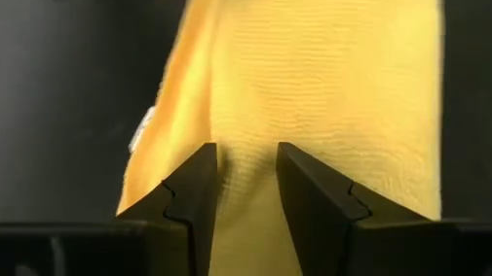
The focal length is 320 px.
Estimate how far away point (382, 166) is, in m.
0.100
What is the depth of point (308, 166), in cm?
8.5
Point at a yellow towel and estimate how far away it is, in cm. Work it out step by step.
Position in the image: (302, 67)
Edges: (157, 99), (439, 102)
Apparent size = √((439 - 157)² + (102 - 99)²) = 282 px
Real size ≈ 10.3 cm
Distance = focal length · real size / apparent size = 320 · 10.3 / 282 = 11.7 cm
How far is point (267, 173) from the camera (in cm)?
10.5
